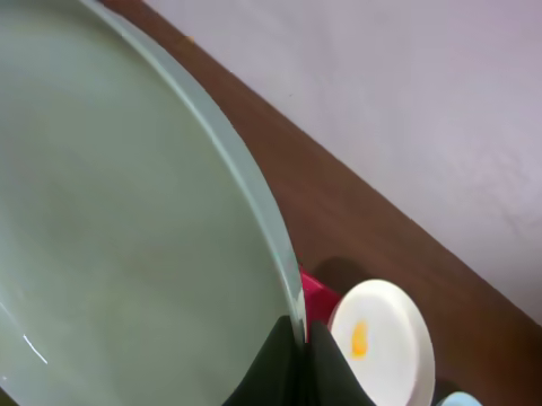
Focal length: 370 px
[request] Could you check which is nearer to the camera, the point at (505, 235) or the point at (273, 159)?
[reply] point at (273, 159)
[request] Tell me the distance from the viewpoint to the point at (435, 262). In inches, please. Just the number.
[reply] 26.7
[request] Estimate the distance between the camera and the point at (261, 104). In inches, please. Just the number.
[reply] 21.5
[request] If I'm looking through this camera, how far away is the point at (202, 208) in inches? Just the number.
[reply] 4.3
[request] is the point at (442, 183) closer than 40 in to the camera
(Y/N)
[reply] Y
